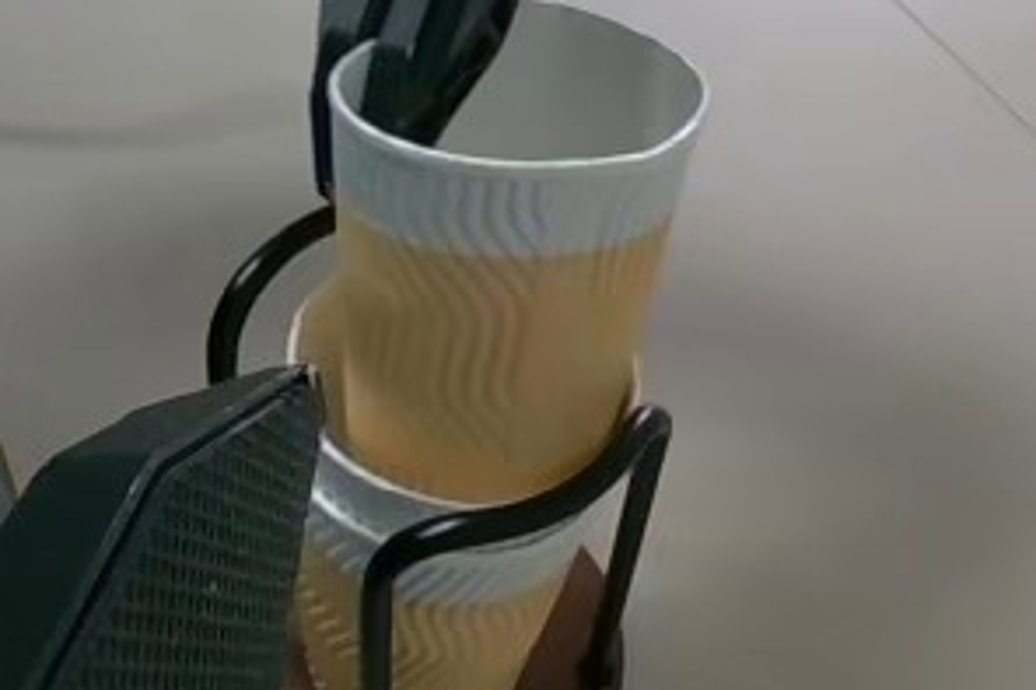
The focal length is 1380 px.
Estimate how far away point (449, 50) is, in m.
0.253
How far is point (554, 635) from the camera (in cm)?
34.5
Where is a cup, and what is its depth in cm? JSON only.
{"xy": [498, 246], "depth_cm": 22.9}
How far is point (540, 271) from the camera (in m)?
0.234
